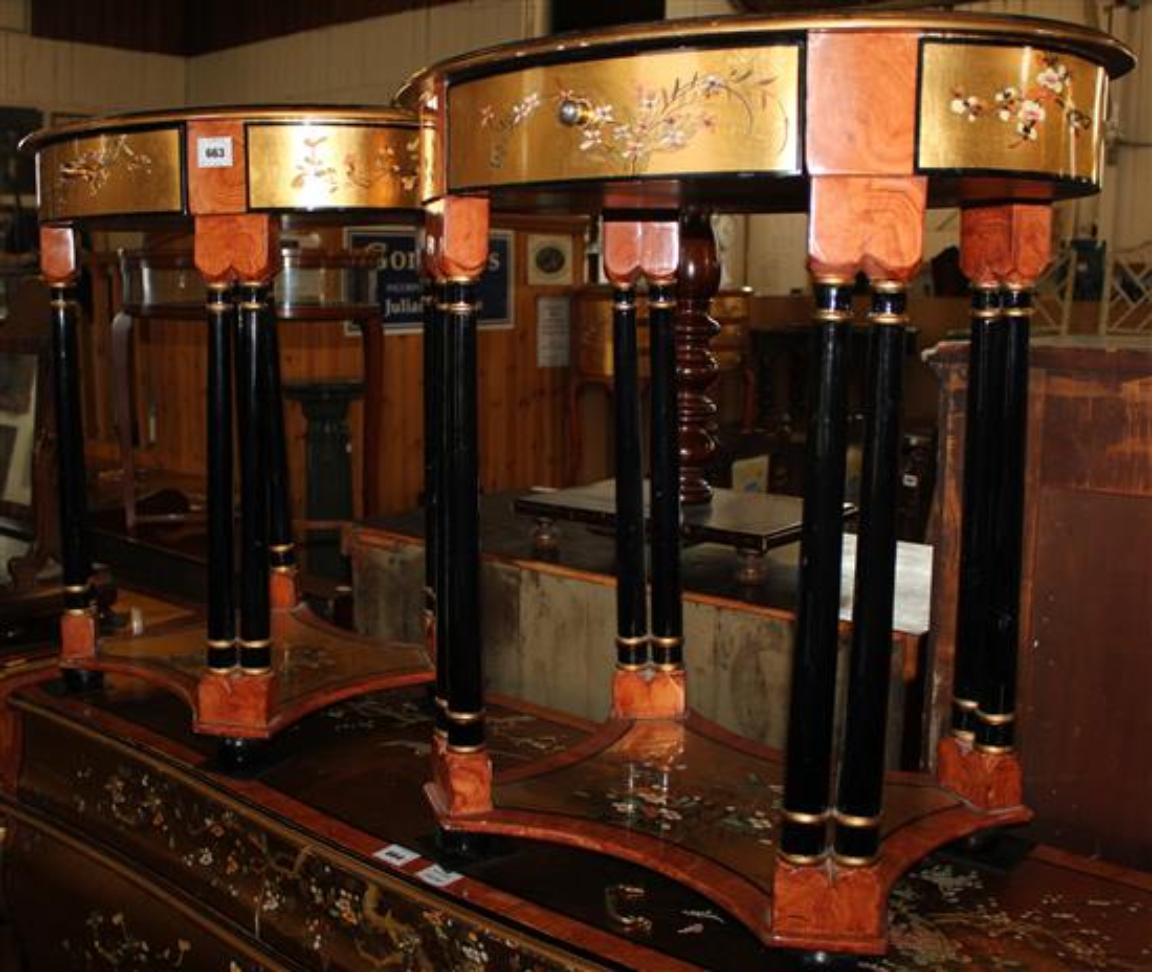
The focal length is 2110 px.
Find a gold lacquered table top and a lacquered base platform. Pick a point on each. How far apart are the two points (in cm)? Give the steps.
Gold lacquered table top: at (780, 30), depth ~ 155.4 cm
Lacquered base platform: at (721, 828), depth ~ 188.9 cm
Difference in the image plane ~ 64.4 cm
Depth difference = 188.9 - 155.4 = 33.5 cm
Distance = sqrt(difference in the image plane**2 + depth difference**2) = sqrt(64.4**2 + 33.5**2) = 72.6 cm
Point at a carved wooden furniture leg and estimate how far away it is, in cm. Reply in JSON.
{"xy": [459, 516], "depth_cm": 182.5}
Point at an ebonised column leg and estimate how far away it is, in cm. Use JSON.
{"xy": [817, 585], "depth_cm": 161.7}
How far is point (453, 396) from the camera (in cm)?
181.3
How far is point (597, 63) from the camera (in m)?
1.614
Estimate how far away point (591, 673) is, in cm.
249.1
